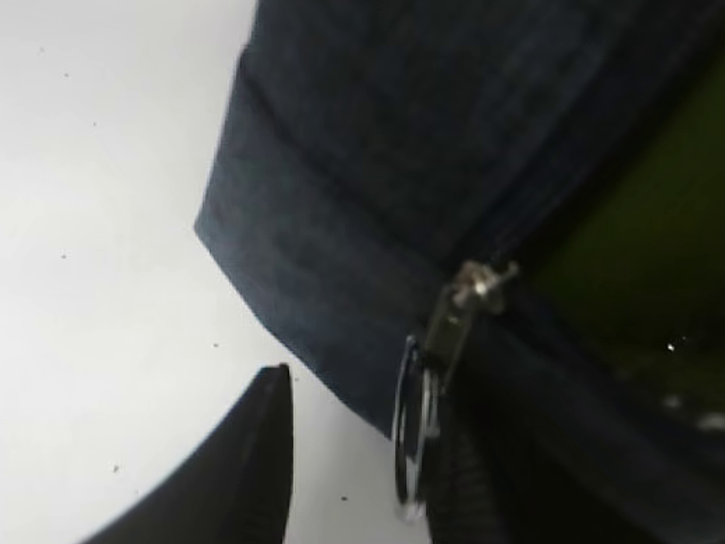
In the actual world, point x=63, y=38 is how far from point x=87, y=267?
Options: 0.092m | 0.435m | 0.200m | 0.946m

0.092m

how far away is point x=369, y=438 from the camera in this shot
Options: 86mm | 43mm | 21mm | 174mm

174mm

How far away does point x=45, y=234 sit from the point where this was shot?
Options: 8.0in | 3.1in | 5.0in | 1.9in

8.0in

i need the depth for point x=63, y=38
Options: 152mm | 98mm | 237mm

237mm

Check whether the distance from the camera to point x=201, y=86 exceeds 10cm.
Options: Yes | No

Yes

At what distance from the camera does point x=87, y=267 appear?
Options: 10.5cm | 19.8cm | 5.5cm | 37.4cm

19.8cm

